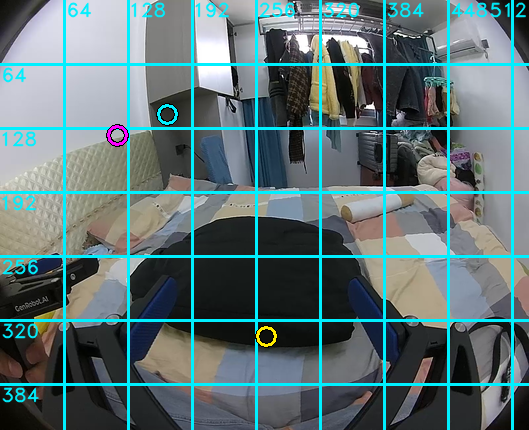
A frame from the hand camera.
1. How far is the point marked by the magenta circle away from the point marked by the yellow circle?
I get 1469 millimeters.
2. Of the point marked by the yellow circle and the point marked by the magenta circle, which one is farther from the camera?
The point marked by the magenta circle is more distant.
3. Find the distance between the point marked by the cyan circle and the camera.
About 1468 millimeters.
